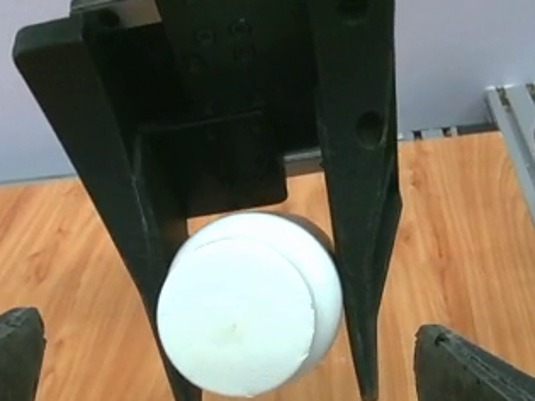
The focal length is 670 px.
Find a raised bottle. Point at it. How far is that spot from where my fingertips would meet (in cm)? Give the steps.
Where the fingertips would meet: at (226, 330), depth ≈ 14.9 cm
Raised bottle: at (245, 304), depth ≈ 15.9 cm
Forward = object depth − fingertip depth = 15.9 − 14.9 = 1.0 cm
Right of the fingertips ≈ 0.5 cm
Down from the fingertips ≈ -0.5 cm
Total distance = √(forward² + right² + down²) = √(1.0² + 0.5² + (-0.5)²) = 1.2 cm
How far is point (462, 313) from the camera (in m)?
0.457
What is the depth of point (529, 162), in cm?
58.8
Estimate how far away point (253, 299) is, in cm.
15.9
